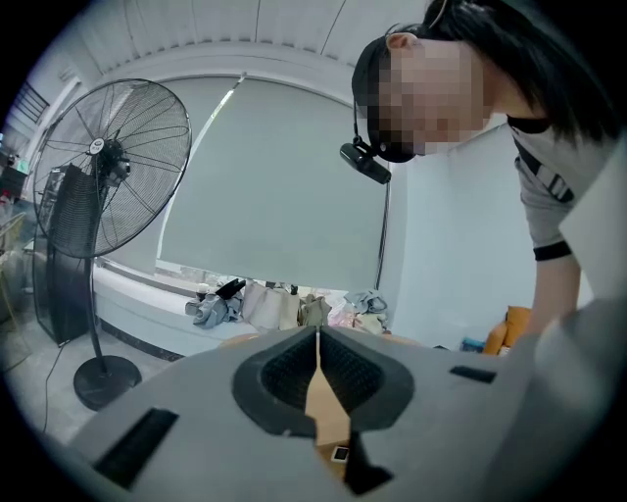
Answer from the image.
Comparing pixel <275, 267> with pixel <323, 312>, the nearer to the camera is pixel <323, 312>.
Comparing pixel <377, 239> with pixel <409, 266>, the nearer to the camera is pixel <409, 266>.
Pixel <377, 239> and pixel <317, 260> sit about 60.9 centimetres from each other.
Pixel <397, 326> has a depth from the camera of 101.4 centimetres.
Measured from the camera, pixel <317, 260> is 111.7 centimetres away.
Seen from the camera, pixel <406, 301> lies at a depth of 101.6 centimetres.
